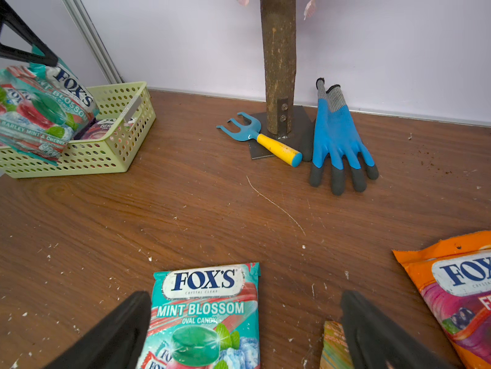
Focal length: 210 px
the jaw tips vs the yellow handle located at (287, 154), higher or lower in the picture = lower
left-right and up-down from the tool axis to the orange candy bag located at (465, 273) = right: 24.9 cm and down: 9.3 cm
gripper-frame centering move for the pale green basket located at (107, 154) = left: 24.9 cm and down: 3.7 cm
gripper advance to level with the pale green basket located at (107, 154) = 31.1 cm
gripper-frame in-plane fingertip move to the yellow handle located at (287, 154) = right: 8.6 cm and down: 2.7 cm
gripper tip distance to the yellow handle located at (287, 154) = 29.7 cm
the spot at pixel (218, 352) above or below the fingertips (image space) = below
